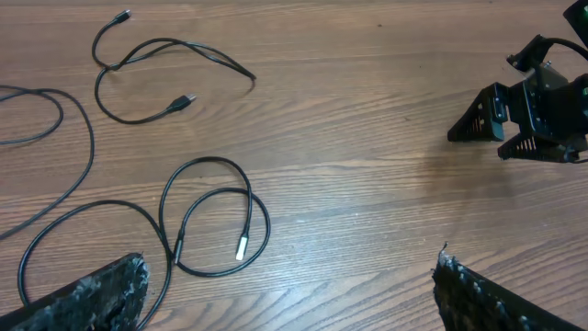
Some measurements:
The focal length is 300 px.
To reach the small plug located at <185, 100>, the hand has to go left.
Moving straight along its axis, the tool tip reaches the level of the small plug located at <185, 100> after 15.1in.
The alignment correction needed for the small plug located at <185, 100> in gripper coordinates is 6.6in to the left and 1.5in down.
